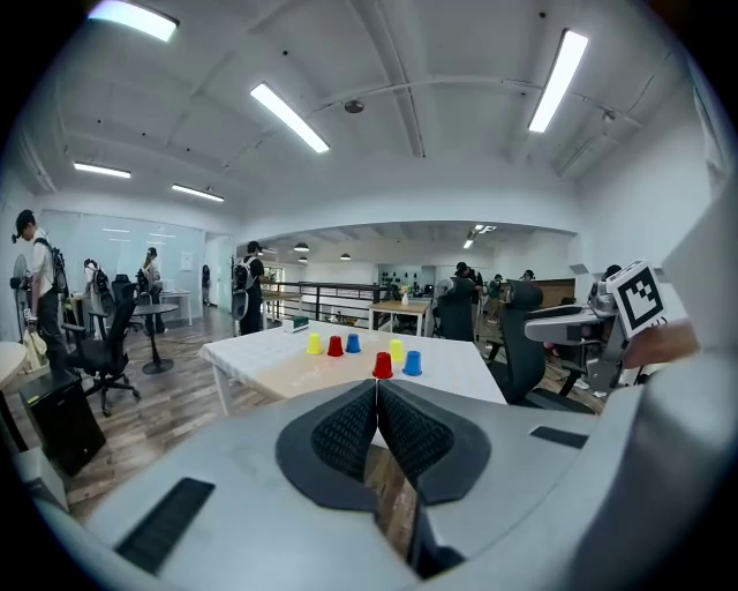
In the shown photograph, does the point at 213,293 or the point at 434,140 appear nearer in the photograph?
the point at 434,140

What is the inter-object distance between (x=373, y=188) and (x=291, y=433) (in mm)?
3379

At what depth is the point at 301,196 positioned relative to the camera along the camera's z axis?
11.013 feet

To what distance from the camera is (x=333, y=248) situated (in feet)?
17.679

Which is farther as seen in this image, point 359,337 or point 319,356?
point 359,337

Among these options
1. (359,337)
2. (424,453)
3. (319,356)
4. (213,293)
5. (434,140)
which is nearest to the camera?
(424,453)

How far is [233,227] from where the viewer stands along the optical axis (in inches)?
151.37

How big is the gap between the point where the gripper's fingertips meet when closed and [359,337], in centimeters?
88.7

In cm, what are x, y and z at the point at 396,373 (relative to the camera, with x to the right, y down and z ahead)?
(8.0, 27.8, 58.9)

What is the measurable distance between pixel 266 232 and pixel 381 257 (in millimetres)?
3107

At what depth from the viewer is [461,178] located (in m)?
2.294

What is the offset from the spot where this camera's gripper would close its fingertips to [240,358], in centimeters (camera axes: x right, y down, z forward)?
(-52.6, 19.1, 45.1)

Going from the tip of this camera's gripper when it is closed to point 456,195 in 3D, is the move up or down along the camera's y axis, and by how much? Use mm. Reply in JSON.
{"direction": "up", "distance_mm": 1614}

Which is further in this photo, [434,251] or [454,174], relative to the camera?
[434,251]

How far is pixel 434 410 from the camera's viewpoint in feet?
0.222

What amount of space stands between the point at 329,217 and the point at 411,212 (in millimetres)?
1568

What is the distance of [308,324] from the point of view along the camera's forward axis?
1.168 m

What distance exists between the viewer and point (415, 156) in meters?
2.501

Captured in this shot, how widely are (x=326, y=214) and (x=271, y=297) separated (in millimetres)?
1879

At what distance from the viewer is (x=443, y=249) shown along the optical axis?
179.87 inches

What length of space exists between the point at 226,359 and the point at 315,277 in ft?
17.734

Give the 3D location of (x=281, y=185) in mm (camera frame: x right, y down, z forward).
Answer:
(-2210, -2664, 3515)

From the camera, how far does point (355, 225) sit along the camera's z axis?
9.947 feet

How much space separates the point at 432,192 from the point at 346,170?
1.738 m

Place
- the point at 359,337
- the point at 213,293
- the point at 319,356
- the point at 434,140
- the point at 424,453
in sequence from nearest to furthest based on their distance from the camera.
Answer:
the point at 424,453, the point at 319,356, the point at 359,337, the point at 434,140, the point at 213,293

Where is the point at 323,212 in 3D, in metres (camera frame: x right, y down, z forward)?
(-0.995, -1.642, 3.203)

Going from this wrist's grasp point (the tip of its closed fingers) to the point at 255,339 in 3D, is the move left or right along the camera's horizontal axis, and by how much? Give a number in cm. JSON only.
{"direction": "left", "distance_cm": 60.9}
